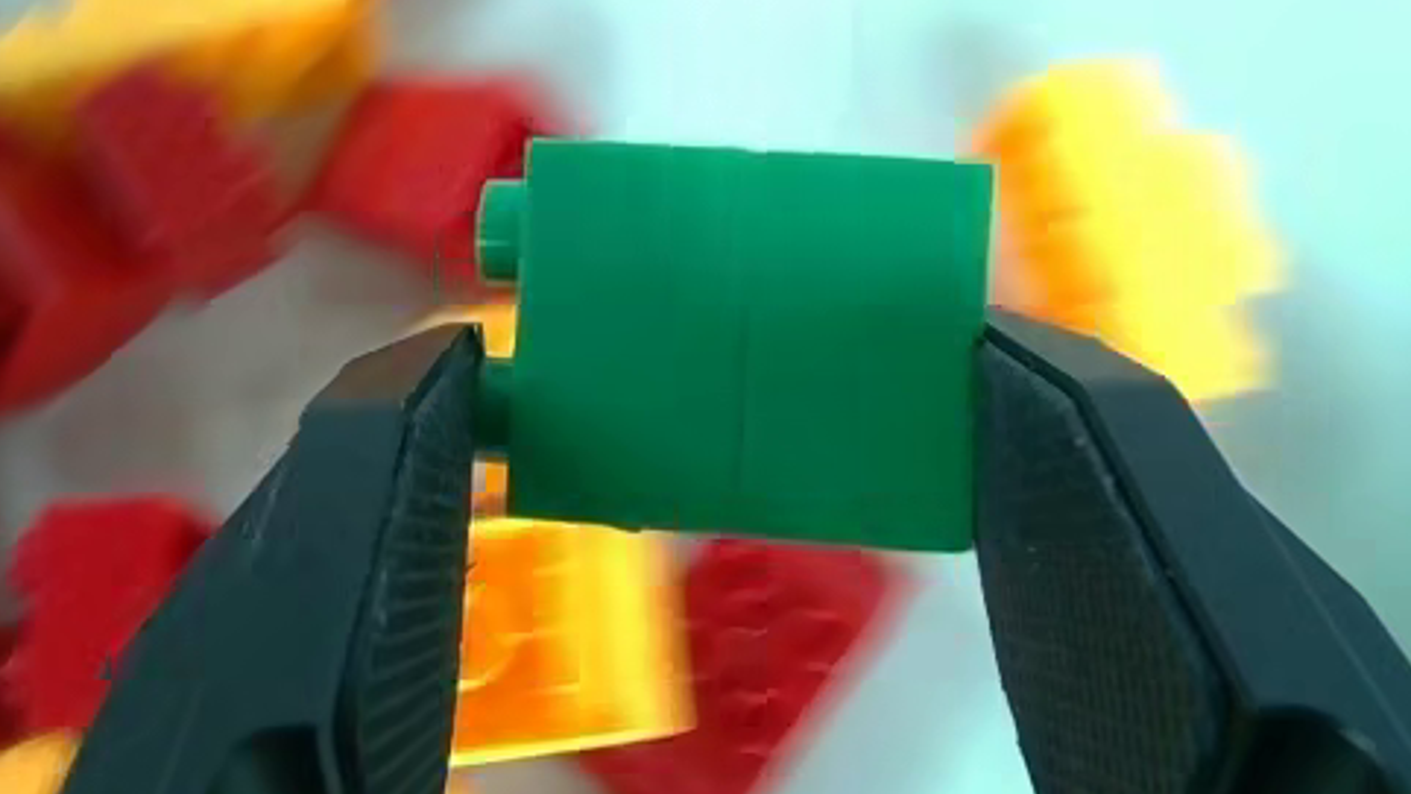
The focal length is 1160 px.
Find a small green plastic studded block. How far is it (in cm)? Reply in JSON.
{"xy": [747, 323], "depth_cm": 9.3}
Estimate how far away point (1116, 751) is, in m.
0.068
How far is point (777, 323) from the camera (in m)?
0.093
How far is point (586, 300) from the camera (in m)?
0.095
